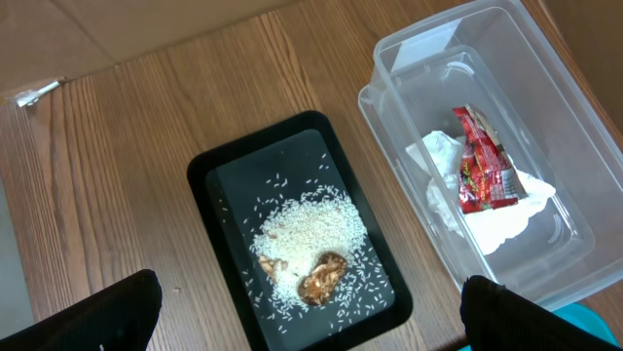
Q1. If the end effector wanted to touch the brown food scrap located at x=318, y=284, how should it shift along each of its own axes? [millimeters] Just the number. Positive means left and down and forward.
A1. -7, 211, 214

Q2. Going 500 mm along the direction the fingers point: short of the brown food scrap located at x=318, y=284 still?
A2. No.

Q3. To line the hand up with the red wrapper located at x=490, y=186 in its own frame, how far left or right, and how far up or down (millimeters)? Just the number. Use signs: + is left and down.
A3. -203, 96

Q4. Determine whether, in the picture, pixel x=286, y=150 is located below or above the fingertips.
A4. Above.

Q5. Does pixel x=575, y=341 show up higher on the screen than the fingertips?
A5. No.

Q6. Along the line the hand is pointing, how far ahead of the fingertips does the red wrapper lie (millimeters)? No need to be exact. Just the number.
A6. 248

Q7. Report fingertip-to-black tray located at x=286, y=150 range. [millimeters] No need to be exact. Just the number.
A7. 336

